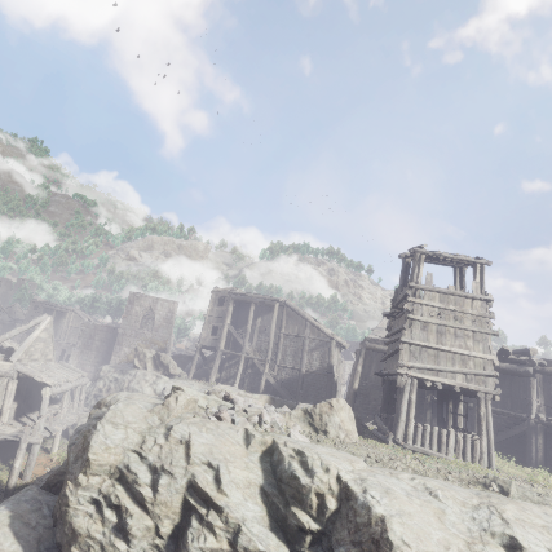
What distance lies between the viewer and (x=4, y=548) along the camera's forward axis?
10.7 m

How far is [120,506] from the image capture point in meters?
10.4

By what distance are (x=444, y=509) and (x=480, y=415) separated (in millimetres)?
8166

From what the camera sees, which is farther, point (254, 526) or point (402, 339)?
point (402, 339)

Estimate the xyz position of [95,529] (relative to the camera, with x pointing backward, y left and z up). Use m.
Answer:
(-10.12, 4.45, -6.17)

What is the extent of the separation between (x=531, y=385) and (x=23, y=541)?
73.4ft

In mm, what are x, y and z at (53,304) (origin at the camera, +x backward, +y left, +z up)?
(-70167, 39615, -5286)

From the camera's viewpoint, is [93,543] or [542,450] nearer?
[93,543]

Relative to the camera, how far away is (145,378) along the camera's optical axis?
111 ft

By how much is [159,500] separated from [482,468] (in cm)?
1156

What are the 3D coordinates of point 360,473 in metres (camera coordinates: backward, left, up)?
(-10.84, -1.98, -4.86)

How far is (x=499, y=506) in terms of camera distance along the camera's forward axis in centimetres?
1105

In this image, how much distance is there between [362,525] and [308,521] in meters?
1.26

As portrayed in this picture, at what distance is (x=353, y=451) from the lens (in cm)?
1339

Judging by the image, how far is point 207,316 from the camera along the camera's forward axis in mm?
39722

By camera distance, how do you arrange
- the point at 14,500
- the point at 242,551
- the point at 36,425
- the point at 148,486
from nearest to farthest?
the point at 242,551 → the point at 148,486 → the point at 14,500 → the point at 36,425

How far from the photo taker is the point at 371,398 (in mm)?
28097

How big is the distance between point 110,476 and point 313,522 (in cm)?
528

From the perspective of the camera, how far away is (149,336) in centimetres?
4902

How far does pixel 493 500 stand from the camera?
451 inches

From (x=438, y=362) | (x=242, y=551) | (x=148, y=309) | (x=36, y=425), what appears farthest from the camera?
(x=148, y=309)

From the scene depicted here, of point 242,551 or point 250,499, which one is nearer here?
point 242,551

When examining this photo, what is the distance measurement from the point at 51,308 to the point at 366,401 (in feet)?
201
